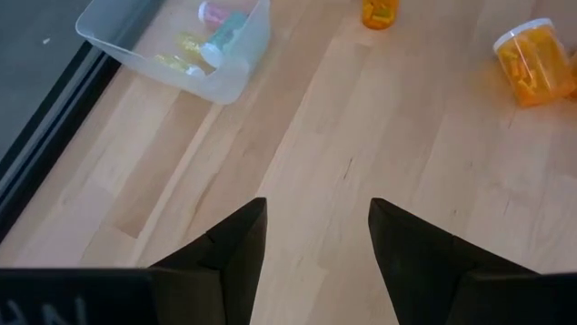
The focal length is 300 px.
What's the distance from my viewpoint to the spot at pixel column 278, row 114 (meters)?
0.322 meters.
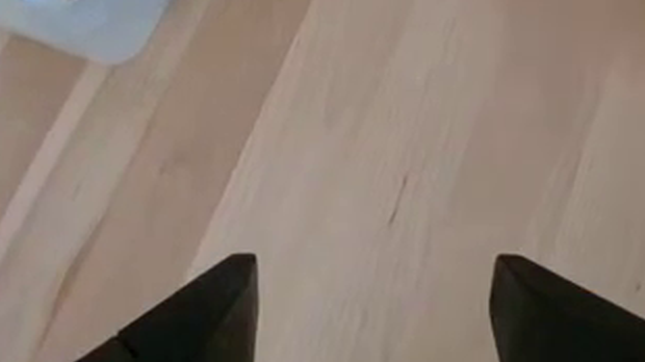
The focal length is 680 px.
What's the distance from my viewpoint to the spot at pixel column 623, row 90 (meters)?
0.302 meters.
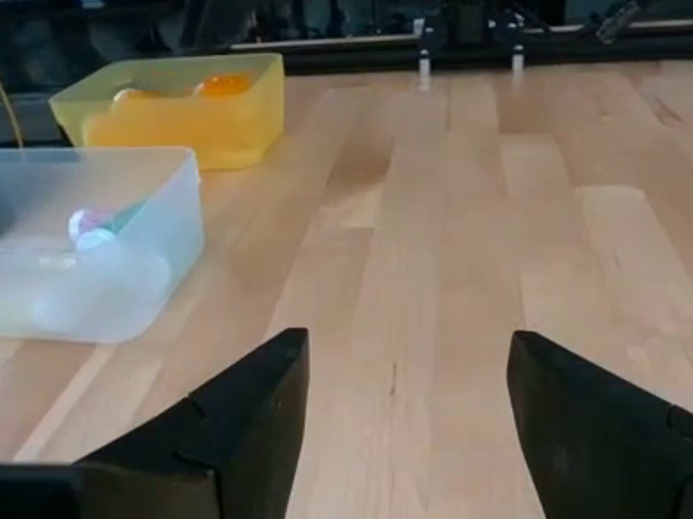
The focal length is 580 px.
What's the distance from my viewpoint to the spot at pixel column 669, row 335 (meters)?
0.289 meters.
